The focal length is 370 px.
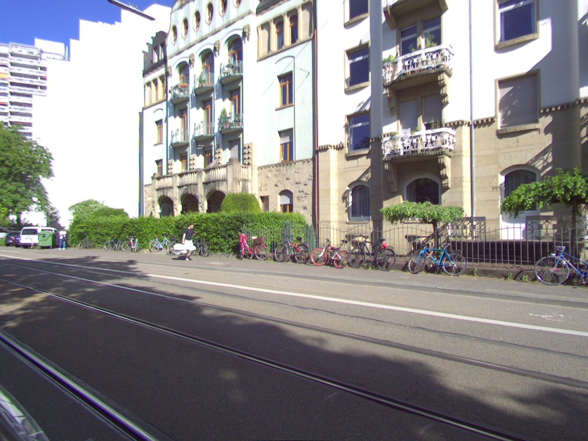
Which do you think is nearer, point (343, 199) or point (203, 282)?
point (203, 282)

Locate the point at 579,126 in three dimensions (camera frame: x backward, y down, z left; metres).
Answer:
(-13.17, -3.31, -10.34)

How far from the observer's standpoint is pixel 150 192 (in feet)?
108

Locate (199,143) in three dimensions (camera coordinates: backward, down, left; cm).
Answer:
(-2769, -568, 712)

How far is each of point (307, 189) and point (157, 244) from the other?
380 inches

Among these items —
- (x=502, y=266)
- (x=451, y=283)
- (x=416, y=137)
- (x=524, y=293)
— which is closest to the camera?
(x=524, y=293)

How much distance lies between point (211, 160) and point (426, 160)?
1584cm

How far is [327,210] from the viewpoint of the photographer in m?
20.3

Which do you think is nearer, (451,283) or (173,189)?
(451,283)

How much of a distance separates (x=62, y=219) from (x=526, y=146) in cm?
5801

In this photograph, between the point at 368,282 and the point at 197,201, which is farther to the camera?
the point at 197,201

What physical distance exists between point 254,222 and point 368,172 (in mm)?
6583

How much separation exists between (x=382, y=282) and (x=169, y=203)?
78.6 feet

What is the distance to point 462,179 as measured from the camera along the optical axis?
1566 centimetres

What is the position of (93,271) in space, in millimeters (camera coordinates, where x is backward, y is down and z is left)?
(-13519, 1814, 7355)

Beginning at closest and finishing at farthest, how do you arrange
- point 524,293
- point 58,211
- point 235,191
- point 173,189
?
point 524,293, point 235,191, point 173,189, point 58,211

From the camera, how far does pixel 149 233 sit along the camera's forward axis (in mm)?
21902

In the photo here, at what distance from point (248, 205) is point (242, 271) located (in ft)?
20.9

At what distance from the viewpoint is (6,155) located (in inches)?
1436

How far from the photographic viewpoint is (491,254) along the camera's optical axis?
39.5 feet

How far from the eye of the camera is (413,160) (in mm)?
16740

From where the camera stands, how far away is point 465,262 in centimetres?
1188

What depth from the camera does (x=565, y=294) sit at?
761cm
